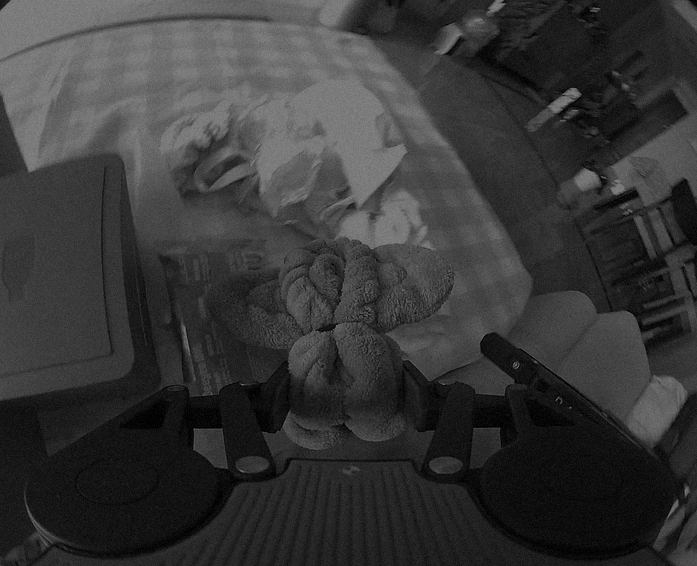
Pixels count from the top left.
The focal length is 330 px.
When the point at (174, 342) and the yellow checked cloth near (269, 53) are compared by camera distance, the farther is the yellow checked cloth near (269, 53).
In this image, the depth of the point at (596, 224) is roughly 1996 mm.
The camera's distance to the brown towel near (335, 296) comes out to 143 mm.
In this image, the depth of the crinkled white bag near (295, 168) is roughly 246 mm.
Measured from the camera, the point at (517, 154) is 1625 mm away.
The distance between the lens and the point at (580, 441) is 57 mm.
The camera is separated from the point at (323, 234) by 300 mm.
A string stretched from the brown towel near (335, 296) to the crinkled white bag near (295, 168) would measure 145 mm.
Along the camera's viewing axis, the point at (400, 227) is 272 mm out.
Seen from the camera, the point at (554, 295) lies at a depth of 651 mm.
